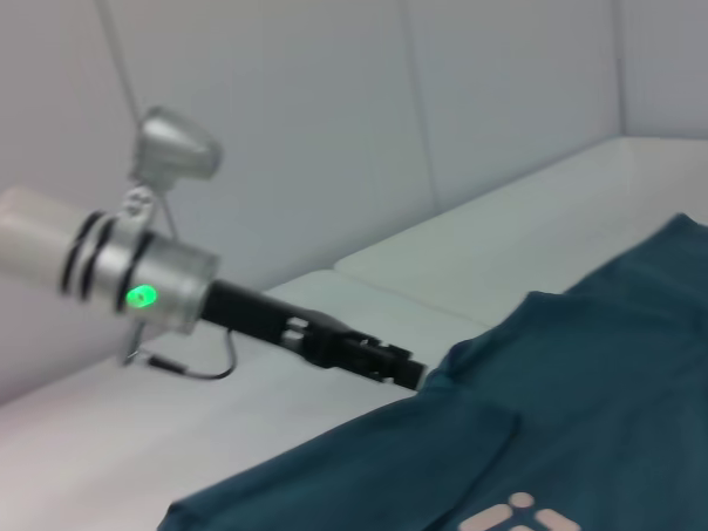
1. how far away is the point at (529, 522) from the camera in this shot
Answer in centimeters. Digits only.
43.1
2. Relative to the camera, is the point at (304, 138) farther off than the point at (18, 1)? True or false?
True.
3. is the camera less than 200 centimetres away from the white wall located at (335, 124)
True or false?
True.
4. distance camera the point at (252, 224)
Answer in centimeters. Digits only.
91.5
